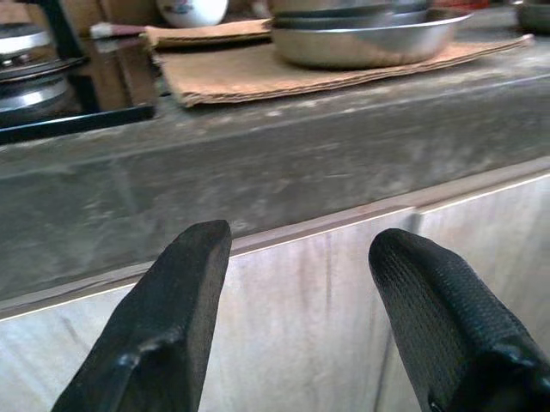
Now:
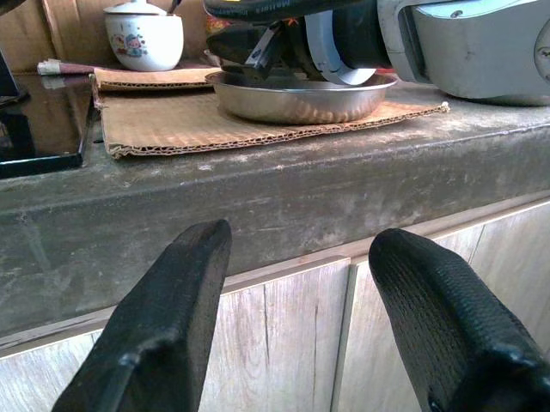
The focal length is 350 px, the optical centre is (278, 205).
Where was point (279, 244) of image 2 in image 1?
[345, 191]
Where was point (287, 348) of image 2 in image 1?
[348, 296]
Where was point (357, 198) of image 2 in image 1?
[425, 144]
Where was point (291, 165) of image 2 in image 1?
[360, 108]
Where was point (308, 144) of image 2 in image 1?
[376, 87]
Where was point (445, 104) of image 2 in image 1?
[526, 38]
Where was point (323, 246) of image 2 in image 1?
[388, 194]
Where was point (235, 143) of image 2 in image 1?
[302, 88]
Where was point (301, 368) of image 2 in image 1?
[360, 316]
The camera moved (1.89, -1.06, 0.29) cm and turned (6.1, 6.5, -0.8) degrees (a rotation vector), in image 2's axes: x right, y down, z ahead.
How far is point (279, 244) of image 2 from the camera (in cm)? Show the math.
Same point in image 1: (345, 191)
Lens distortion: small
With the camera's turn undone = (345, 191) rotated by (-6.1, -6.5, 0.8) degrees = (305, 229)
Parallax in x = 305 - 279 = 26 px
Pixels from centre = 305 - 278 = 27 px
Depth = (focal length * move right - pixels from centre * move ahead) / parallax = (350 * 1.89 - 27 * 0.29) / 26 = (661.5 - 7.83) / 26 = 653.67 / 26 = 25.1 cm
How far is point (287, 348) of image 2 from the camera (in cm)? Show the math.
Same point in image 1: (348, 296)
Lens distortion: small
With the camera's turn undone = (348, 296) rotated by (-6.1, -6.5, 0.8) degrees = (308, 336)
Parallax in x = 308 - 287 = 21 px
Pixels from centre = 308 - 278 = 30 px
Depth = (focal length * move right - pixels from centre * move ahead) / parallax = (350 * 1.89 - 30 * 0.29) / 21 = (661.5 - 8.7) / 21 = 652.8 / 21 = 31.1 cm
